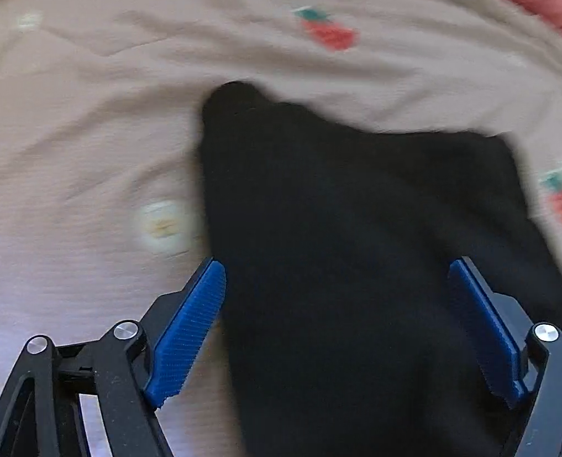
Of the surface at (523, 61) and the bed at (58, 155), the more distant from the viewpoint is the surface at (523, 61).
The distance from the camera to the surface at (146, 338) is eight centimetres.
Straight-line distance, the bed at (58, 155) to the surface at (146, 338): nineteen centimetres.
Between the surface at (171, 407) and the surface at (560, 178), the one lying at greater depth is the surface at (560, 178).
The depth of the surface at (177, 81) is twenty-two centimetres.
The surface at (102, 13) has a depth from the camera of twenty-four centimetres.
